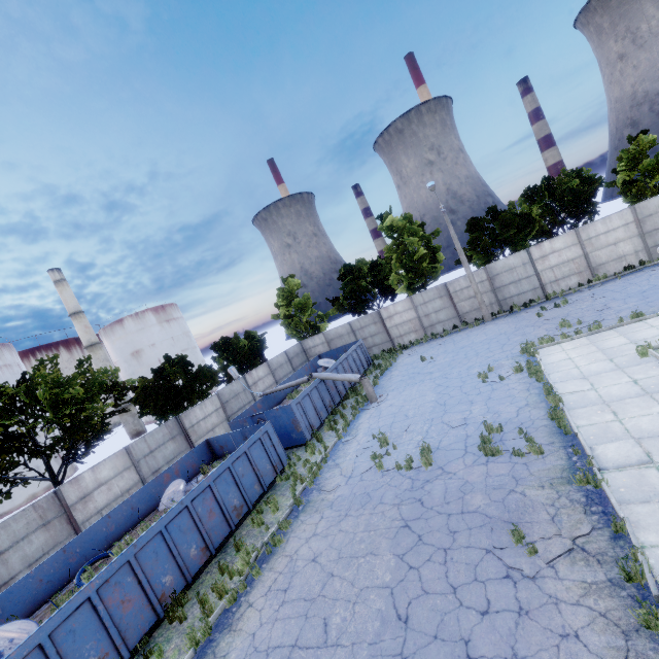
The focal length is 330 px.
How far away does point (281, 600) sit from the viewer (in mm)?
7883

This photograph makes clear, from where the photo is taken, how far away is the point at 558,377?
12188 mm

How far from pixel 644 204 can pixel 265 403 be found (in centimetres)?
2610

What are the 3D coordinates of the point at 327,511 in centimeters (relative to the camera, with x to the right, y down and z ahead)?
(-5, 578, 1048)

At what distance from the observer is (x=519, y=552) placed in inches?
255

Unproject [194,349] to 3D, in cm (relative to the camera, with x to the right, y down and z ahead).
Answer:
(-2385, 354, 5803)

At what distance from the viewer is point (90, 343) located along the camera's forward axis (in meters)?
44.7

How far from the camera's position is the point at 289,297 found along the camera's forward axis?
3478 centimetres

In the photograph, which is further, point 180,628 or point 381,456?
point 381,456

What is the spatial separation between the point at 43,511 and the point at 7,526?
3.42 ft

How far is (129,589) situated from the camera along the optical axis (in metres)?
8.45

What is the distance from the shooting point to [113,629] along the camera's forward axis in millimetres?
7895

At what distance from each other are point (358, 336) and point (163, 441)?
17306 millimetres

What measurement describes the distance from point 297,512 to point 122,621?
514 centimetres

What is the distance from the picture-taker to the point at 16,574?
1160cm

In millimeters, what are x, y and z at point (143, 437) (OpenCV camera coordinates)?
(-9483, 5490, 16812)

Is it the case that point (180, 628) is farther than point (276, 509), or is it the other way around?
point (276, 509)

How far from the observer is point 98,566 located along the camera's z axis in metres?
10.8

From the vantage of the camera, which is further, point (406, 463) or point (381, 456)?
point (381, 456)

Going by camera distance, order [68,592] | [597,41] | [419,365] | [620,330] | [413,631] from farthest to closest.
[597,41], [419,365], [620,330], [68,592], [413,631]

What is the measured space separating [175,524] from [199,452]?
252 inches

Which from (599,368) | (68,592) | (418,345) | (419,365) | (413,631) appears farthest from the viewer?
(418,345)

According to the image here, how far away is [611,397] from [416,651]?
8725mm
